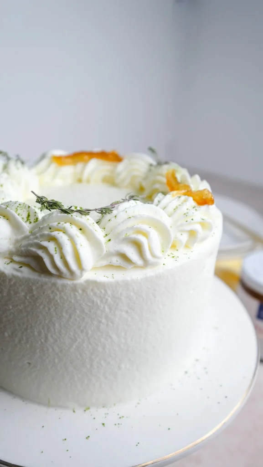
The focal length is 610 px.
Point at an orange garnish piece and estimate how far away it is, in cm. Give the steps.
Position in the image: (85, 157)
Edges: (52, 160), (122, 157)
Span in the image = √((122 − 52)² + (160 − 157)²) = 70 px
Physical span ≈ 5.0 cm
Depth = focal length × physical span ÷ span in the image = 610 × 5.0 ÷ 70 = 43.6 cm
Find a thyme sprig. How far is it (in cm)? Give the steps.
Position in the image: (79, 210)
Edges: (36, 200), (138, 199)
Span in the image = √((138 − 36)² + (200 − 199)²) = 102 px
Physical span ≈ 5.4 cm
Depth = focal length × physical span ÷ span in the image = 610 × 5.4 ÷ 102 = 32.3 cm
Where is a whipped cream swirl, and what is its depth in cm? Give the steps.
Position in the image: (62, 245)
Edges: (13, 252), (103, 239)
Span in the image = √((103 − 13)² + (252 − 239)²) = 91 px
Physical span ≈ 4.4 cm
Depth = focal length × physical span ÷ span in the image = 610 × 4.4 ÷ 91 = 29.5 cm
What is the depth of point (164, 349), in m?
0.34
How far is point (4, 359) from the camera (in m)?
0.33
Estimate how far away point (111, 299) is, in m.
0.30
